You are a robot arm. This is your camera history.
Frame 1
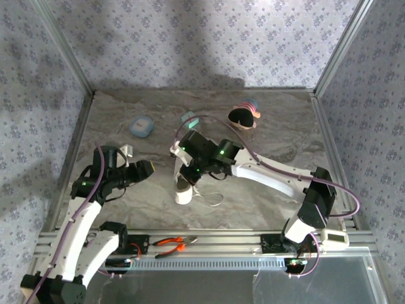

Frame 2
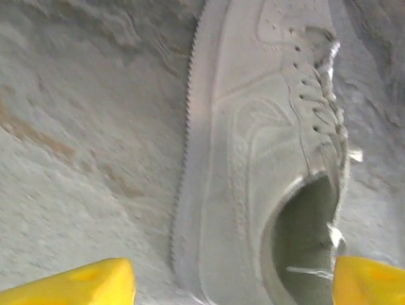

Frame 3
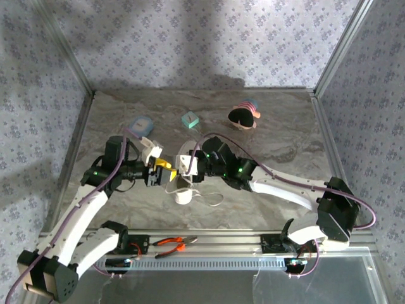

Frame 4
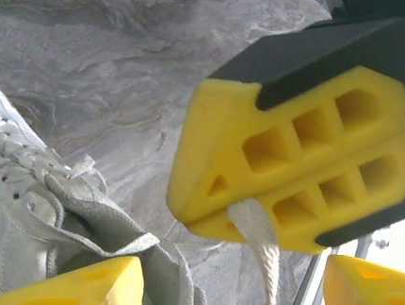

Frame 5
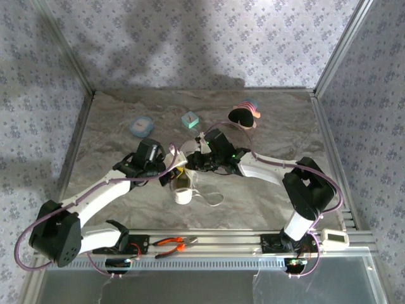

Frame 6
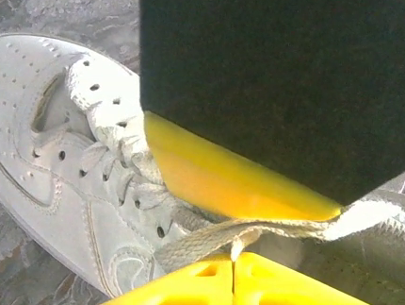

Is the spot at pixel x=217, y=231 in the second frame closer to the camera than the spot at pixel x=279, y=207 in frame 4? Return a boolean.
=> False
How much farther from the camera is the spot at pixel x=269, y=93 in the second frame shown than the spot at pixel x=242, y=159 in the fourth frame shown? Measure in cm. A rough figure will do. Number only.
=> 15
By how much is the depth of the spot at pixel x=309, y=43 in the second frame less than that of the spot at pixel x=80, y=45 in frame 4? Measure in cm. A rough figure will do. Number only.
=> 13
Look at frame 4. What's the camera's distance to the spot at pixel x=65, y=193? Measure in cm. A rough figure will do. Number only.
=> 20
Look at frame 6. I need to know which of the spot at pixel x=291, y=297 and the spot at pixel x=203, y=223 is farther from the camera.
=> spot at pixel x=203, y=223
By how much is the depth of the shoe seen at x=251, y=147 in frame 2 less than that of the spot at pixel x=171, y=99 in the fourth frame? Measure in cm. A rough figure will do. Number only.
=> 17
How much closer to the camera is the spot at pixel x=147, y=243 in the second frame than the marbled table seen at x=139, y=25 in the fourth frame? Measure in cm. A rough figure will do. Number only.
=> 16
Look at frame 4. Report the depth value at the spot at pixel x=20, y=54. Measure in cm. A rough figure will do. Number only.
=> 34
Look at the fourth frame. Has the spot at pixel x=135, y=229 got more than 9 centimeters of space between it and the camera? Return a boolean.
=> True
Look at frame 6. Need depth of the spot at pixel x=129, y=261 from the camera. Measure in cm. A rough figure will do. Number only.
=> 14
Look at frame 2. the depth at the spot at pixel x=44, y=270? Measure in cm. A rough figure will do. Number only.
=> 23
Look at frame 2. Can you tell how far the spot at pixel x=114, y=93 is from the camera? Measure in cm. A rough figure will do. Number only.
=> 25
